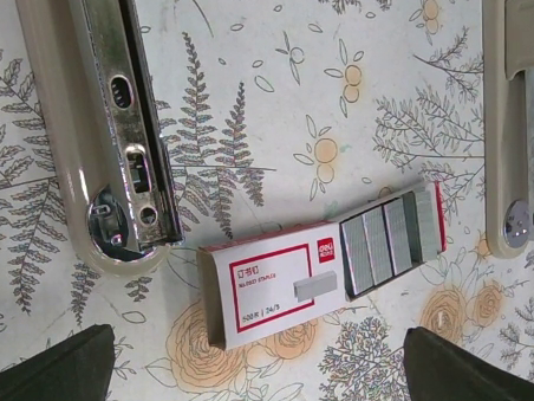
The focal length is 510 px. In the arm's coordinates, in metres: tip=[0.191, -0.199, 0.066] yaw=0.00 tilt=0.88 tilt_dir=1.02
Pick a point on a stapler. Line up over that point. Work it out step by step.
Stapler: at (527, 191)
Where the gripper would land: (178, 300)
Gap right in the image ≈ 0.204 m
Gap up in the image ≈ 0.044 m
Image right, in the arm's axes = (cos(yaw), sin(yaw)) = (cos(0.00), sin(0.00)) = (1.000, 0.000)
Image up, in the arm's axes = (-sin(yaw), cos(yaw)) = (0.000, 1.000)
Move = gap right × image right + gap up × image up = 0.204 × (1.000, 0.000) + 0.044 × (0.000, 1.000) = (0.204, 0.044) m
Goal = tip + move = (0.191, -0.199) + (0.204, 0.044) = (0.395, -0.155) m
Length of the move = √(0.204² + 0.044²) = 0.209 m
Already lined up (within 0.02 m)? 0.209 ≥ 0.02, so no
